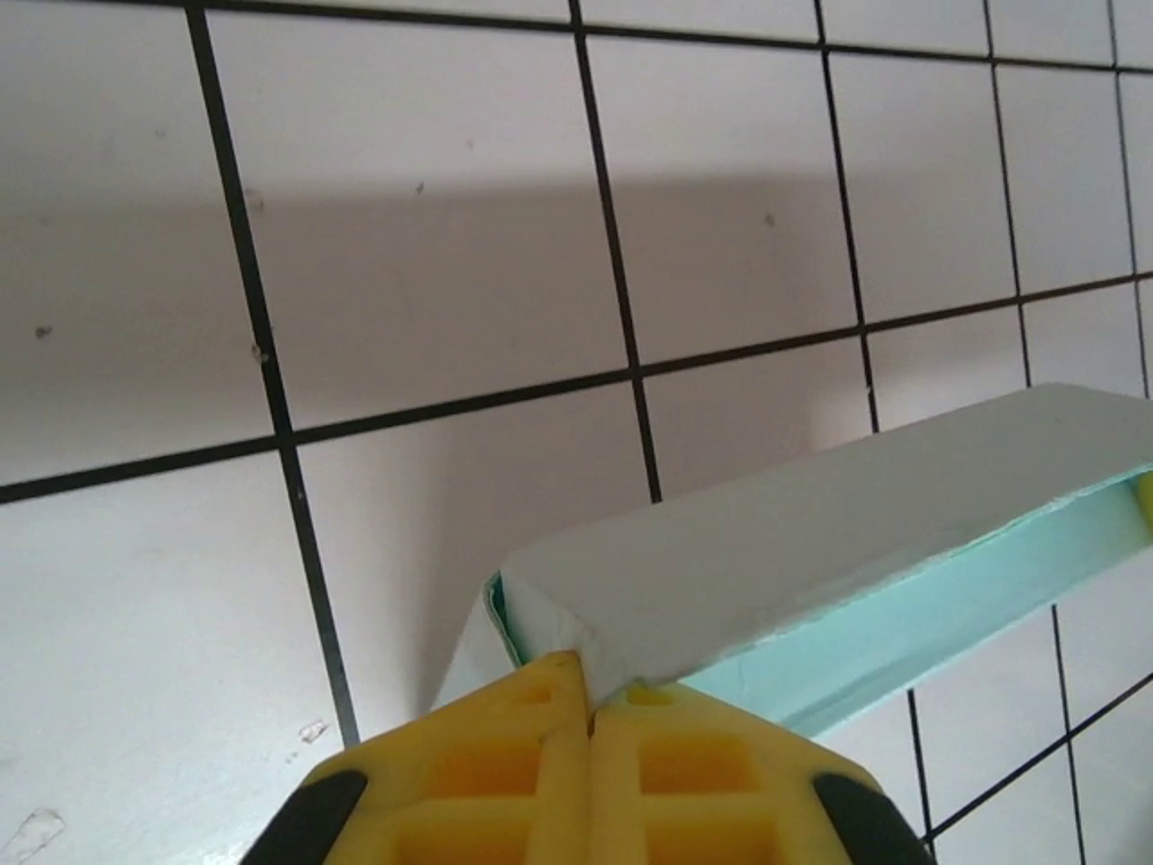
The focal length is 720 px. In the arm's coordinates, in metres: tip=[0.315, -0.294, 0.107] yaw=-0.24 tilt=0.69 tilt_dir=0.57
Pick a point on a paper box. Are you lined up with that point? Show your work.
Paper box: pixel (806, 586)
Going straight down, the gripper lands at: (386, 580)
Error right in the picture ≈ 0.027 m
Error up in the picture ≈ 0.014 m
Picture right, in the arm's axes = (cos(yaw), sin(yaw)) = (cos(-0.24), sin(-0.24)) = (0.971, -0.238)
Picture up, in the arm's axes = (-sin(yaw), cos(yaw)) = (0.238, 0.971)
Move = error right × picture right + error up × picture up = 0.027 × (0.971, -0.238) + 0.014 × (0.238, 0.971) = (0.030, 0.007) m
Target = tip + move = (0.315, -0.294) + (0.030, 0.007) = (0.345, -0.287) m
Distance to move = √(0.030² + 0.007²) = 0.031 m
Lined up (within 0.02 m)? 0.031 ≥ 0.02, so no
